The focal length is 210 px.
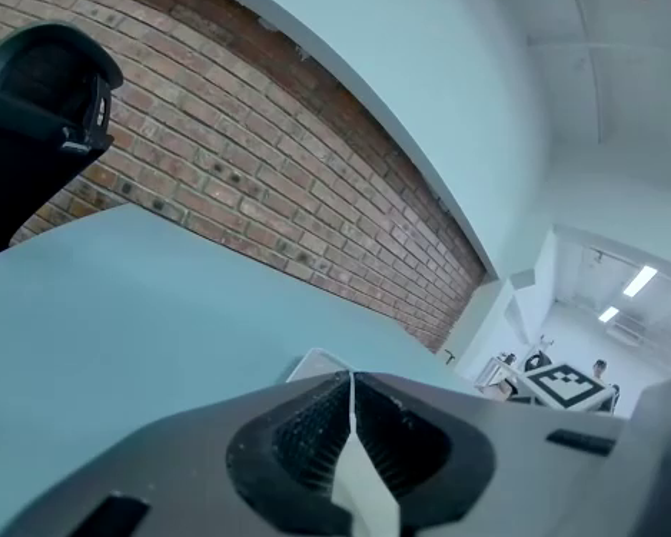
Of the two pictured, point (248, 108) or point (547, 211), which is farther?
point (547, 211)

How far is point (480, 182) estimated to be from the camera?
39.77 inches

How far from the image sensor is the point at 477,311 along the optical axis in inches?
64.70

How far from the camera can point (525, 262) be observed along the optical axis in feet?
4.704

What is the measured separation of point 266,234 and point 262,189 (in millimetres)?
157

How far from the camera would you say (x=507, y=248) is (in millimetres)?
1473

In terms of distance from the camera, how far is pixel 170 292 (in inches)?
12.49

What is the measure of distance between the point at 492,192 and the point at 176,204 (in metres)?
1.588

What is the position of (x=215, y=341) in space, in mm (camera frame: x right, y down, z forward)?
(-174, 105, 285)

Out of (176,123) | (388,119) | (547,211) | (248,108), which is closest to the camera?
(176,123)

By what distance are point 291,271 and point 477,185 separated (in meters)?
1.073

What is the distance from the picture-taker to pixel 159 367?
0.619ft

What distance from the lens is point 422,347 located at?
3.058 feet

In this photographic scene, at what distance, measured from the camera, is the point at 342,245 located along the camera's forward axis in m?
0.924

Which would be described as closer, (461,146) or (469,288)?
(461,146)

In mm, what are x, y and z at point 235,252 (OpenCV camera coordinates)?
(-347, -53, 717)

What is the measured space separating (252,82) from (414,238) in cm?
99.8

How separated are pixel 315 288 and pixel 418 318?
0.868 m

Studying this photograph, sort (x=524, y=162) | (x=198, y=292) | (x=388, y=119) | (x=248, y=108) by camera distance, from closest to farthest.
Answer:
(x=198, y=292), (x=248, y=108), (x=388, y=119), (x=524, y=162)

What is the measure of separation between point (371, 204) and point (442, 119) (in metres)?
0.497

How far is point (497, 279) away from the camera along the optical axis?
1.612 m

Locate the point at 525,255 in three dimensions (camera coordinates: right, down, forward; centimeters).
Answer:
(160.8, -10.3, 144.7)

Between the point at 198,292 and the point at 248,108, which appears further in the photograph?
the point at 248,108
